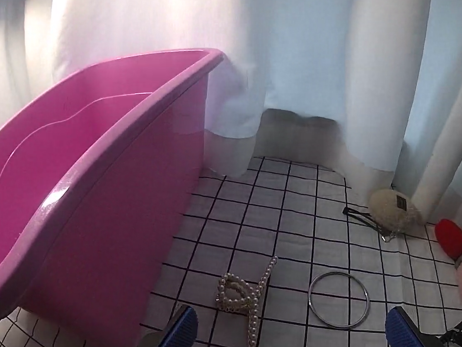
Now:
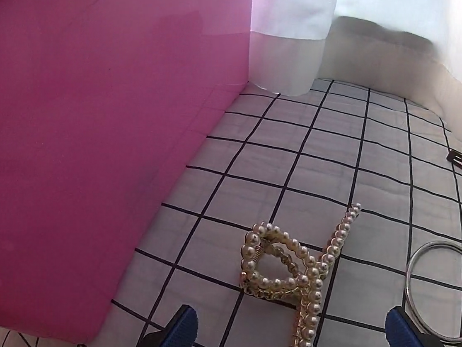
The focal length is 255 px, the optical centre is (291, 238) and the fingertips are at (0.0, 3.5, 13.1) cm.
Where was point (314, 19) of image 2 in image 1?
[248, 123]
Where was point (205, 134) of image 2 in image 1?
[181, 213]
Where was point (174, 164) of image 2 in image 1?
[166, 237]
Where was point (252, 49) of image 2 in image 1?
[206, 143]
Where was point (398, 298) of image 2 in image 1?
[305, 306]
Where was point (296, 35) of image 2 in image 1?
[236, 135]
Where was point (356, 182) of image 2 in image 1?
[277, 240]
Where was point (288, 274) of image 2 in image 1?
[241, 297]
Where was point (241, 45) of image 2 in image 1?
[199, 144]
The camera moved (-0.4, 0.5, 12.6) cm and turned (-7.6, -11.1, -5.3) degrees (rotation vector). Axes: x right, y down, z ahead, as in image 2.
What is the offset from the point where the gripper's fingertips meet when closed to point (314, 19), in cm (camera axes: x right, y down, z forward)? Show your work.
Match in image 1: (248, 123)
Lens distortion: too large to triangulate
Depth by eye ≈ 17.1 cm
Right of the camera ≈ 2.1 cm
Down from the camera ≈ -20.3 cm
Offset = (right, down, depth) - fingertips = (2.1, -20.3, 17.1) - (0.0, 3.5, 13.1) = (2.1, -23.8, 4.0) cm
If I closed now, would that point be between the fingertips? no
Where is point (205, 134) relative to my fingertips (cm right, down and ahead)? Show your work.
Match in image 1: (181, 213)
Lens distortion: too large to triangulate
Depth by eye ≈ 19.5 cm
Right of the camera ≈ -7.3 cm
Down from the camera ≈ -8.8 cm
Offset = (right, down, depth) - fingertips = (-7.3, -8.8, 19.5) - (0.0, 3.5, 13.1) = (-7.3, -12.3, 6.4) cm
If I closed now, would that point be between the fingertips? no
